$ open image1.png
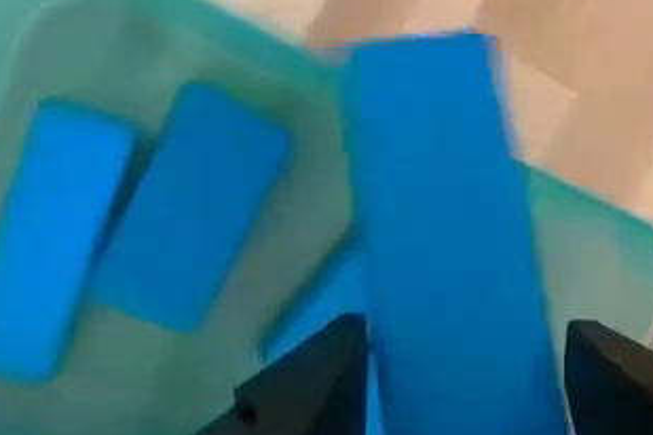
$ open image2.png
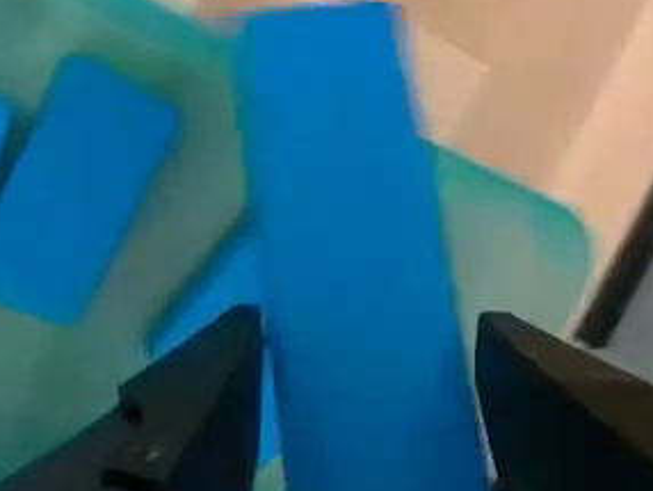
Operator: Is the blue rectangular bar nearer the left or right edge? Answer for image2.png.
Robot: left
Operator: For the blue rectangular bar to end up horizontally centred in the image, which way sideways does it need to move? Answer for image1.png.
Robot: right
